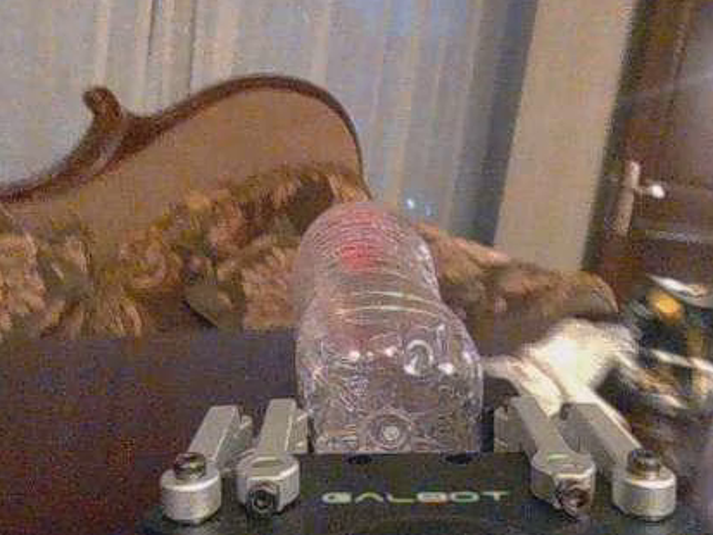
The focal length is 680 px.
Input: Under 0.56 metres from the camera, the spot at x=57, y=397?
Output: yes
Input: How far do you reckon the spot at x=45, y=242 is from the spot at x=696, y=294?
Output: I get 1.26 metres.
Input: The spot at x=111, y=197 is how far from the spot at x=406, y=178?
Output: Roughly 1.61 metres.
Input: If you measured straight from the spot at x=625, y=0 to the spot at x=57, y=397 with a ruler, what would you get?
Output: Best guess: 2.39 metres.
Input: Give me the range from the camera to the spot at x=696, y=294.
Output: The depth is 0.54 metres.
Input: depth from camera for the spot at x=625, y=0
Output: It's roughly 2.29 metres from the lens.
